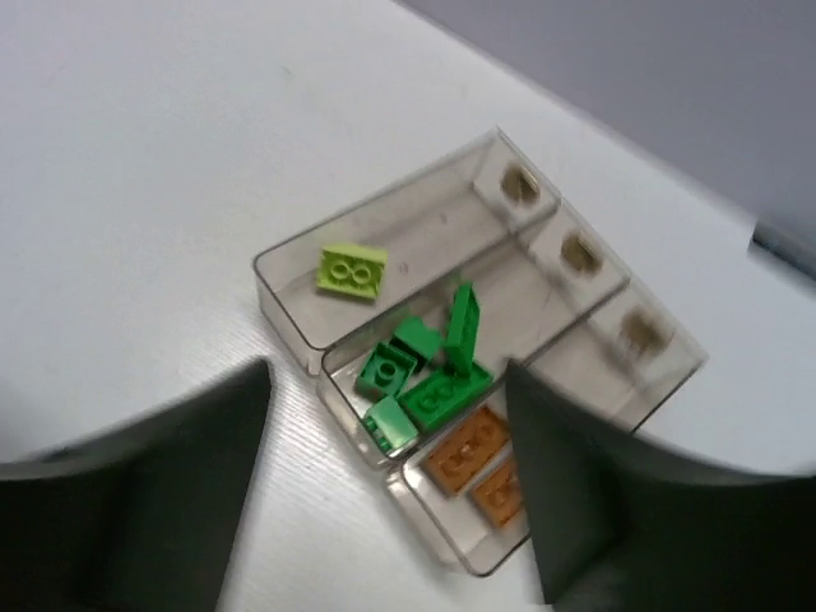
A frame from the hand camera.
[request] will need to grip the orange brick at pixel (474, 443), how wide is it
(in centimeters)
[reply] ~3.2cm
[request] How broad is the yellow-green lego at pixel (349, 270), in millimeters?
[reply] ~46mm
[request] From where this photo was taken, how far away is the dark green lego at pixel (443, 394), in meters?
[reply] ~0.346m
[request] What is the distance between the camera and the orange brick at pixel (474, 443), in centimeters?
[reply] ~34.9cm
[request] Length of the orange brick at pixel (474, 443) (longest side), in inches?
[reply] ~2.6in
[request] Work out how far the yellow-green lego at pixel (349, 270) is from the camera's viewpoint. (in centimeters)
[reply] ~37.5cm
